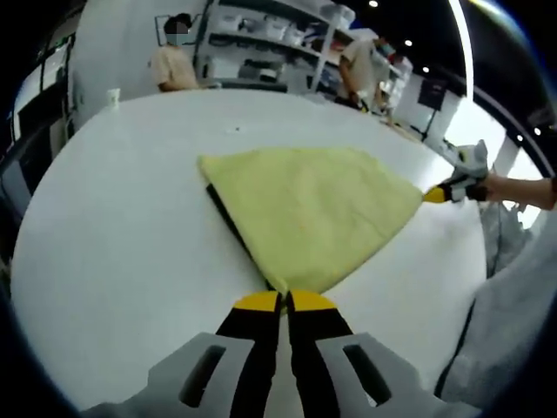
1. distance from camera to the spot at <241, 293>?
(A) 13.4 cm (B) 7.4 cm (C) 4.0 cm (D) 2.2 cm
A
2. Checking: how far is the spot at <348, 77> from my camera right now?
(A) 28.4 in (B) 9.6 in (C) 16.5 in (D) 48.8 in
D
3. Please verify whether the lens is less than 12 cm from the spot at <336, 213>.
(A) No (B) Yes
A
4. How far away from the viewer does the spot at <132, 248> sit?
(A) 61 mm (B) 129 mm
B
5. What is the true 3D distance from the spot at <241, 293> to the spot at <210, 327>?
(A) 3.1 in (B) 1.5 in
B
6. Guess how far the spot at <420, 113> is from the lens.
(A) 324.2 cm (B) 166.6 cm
A
